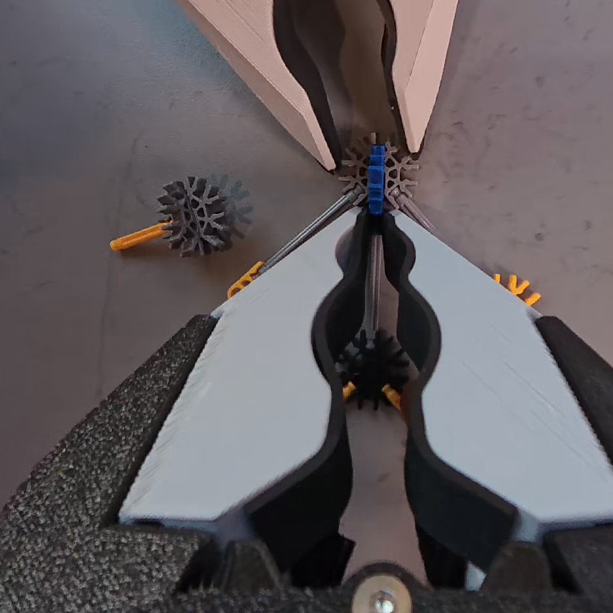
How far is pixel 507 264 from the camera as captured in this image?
144mm

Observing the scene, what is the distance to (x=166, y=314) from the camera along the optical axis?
168 millimetres

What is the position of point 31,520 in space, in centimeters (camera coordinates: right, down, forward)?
(-3.2, 2.5, 7.1)

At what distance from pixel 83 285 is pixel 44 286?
0.041 feet

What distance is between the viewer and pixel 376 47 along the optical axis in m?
0.15

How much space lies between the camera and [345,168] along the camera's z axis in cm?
15.2

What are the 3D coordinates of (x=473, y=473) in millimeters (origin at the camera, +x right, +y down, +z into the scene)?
(22, 21, 68)

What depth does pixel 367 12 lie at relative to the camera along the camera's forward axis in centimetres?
14.8

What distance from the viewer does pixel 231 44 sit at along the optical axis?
0.12 m

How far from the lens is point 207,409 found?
0.08 metres

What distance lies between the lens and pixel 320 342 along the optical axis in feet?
0.30

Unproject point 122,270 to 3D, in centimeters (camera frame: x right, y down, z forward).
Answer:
(-5.4, -1.2, 17.0)

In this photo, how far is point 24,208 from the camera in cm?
17.6
